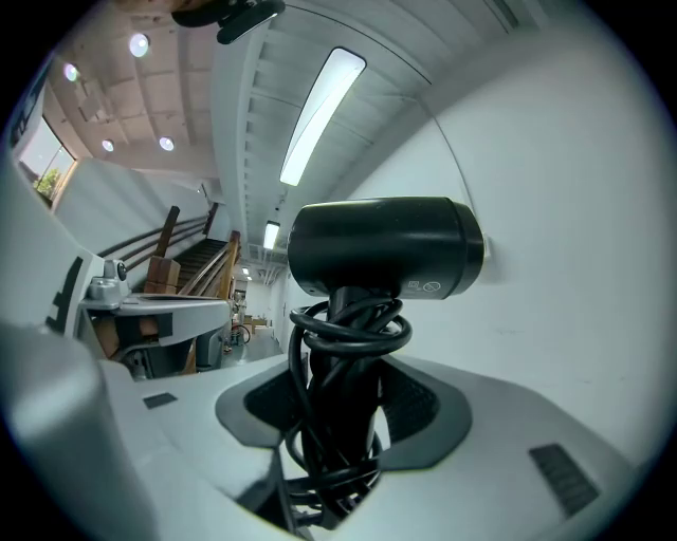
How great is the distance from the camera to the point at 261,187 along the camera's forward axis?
178.3cm

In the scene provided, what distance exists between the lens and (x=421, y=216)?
0.086m

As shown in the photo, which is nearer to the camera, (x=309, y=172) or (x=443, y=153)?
(x=443, y=153)

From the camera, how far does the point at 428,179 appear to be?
0.617 m

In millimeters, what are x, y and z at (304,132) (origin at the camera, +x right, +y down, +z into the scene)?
(-244, -944, 869)

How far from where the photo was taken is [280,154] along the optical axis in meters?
1.318

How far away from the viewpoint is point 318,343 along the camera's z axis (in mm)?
78

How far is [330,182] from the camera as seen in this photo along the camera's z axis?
166.9 cm

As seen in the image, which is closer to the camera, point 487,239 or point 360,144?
point 487,239

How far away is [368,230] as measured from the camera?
0.092 meters

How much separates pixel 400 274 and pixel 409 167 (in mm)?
899

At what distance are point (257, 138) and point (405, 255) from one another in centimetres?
177.7

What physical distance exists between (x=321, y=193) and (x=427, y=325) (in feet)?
6.124

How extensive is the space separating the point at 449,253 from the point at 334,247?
0.068 meters

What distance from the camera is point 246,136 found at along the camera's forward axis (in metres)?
1.081

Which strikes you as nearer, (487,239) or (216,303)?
(216,303)

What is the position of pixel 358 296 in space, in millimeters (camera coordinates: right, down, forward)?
(11, 15, 98)

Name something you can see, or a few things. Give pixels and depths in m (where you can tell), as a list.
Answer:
- cord [348,331]
- hair dryer [383,250]: 0.090 m
